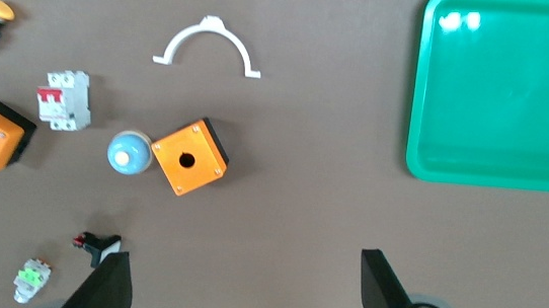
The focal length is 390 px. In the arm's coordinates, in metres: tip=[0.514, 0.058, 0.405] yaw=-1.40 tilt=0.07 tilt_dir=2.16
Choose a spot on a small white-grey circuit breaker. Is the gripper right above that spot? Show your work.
Small white-grey circuit breaker: at (63, 100)
Going straight down, the gripper lands at: (280, 115)
Offset right in the image ≈ -0.284 m
Offset up in the image ≈ 0.030 m
Image right, in the arm's axes = (cos(yaw), sin(yaw)) = (cos(-1.40), sin(-1.40)) = (0.170, -0.985)
Image up, in the arm's axes = (-sin(yaw), cos(yaw)) = (0.985, 0.170)
Move = offset right × image right + offset up × image up = -0.284 × (0.170, -0.985) + 0.030 × (0.985, 0.170) = (-0.019, 0.285) m
Target = tip + move = (0.514, 0.058) + (-0.019, 0.285) = (0.495, 0.343) m
Length of the move = √((-0.019)² + 0.285²) = 0.286 m
Lined up (within 0.02 m)? 0.286 ≥ 0.02, so no
